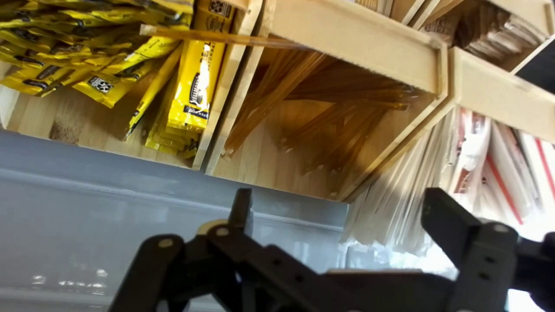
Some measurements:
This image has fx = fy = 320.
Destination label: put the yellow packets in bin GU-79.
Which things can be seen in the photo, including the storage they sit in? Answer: Yellow packets, brown sticks, clear-wrapped items, wooden compartments, black gripper
Please tell me the depth of the brown chopstick located at <230, 38> as seen from the camera. In millimetres, please. Roughly is fine. Tell me briefly. Answer: Somewhere near 204 mm.
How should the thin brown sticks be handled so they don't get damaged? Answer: Hold them gently and avoid bending them, since thin sticks can snap.
Next, the distance between the yellow packets located at <109, 56> and the brown chopstick located at <230, 38>. In millimetres, please. Roughly is fine. Tell me briefly. Answer: They're about 87 mm apart.
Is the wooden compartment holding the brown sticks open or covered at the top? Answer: Open at the top
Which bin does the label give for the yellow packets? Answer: The label says they go in bin GU-79.
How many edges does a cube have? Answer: A cube has twelve edges.
